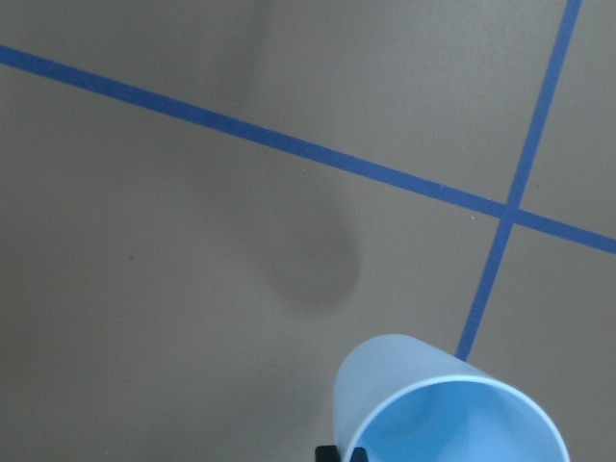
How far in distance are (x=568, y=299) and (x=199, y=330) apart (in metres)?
0.254

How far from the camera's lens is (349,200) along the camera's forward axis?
11.21 inches

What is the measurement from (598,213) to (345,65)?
0.202 meters

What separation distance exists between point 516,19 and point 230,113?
191mm

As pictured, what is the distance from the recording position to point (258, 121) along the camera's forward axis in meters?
0.272

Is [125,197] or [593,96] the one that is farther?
[593,96]

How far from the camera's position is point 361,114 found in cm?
27.9

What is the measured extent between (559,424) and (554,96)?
0.768ft

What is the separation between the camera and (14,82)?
0.251 meters

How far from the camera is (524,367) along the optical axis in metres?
0.316

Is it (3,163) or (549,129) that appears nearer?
(3,163)

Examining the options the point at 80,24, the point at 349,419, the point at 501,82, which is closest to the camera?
the point at 349,419

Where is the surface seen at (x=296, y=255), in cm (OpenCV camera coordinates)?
(-0.7, 1.4, 28.4)

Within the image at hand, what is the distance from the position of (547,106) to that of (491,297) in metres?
0.133

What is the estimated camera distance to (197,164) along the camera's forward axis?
270 millimetres

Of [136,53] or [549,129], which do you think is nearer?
[136,53]

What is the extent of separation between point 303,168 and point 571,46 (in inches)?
7.64

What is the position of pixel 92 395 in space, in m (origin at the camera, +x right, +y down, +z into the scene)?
(-0.134, 0.101, 0.278)

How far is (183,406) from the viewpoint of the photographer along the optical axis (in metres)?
0.286

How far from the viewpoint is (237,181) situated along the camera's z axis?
0.274m

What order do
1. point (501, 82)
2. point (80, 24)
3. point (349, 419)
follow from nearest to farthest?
point (349, 419)
point (80, 24)
point (501, 82)

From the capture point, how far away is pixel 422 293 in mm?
299

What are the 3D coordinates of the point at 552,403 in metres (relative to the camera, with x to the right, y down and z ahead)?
(0.177, 0.124, 0.322)
